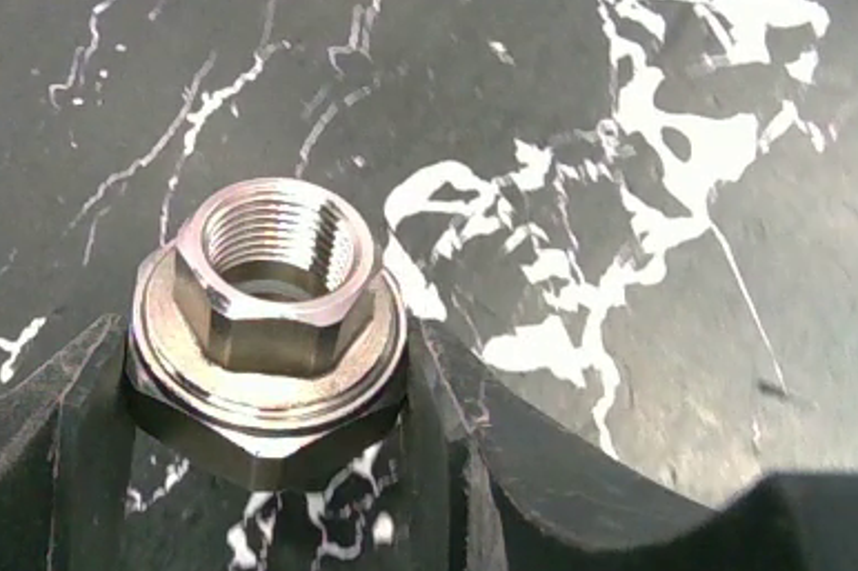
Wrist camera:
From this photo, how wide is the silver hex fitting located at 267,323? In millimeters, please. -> 38 millimeters
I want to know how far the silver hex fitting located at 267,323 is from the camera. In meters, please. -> 0.122 meters
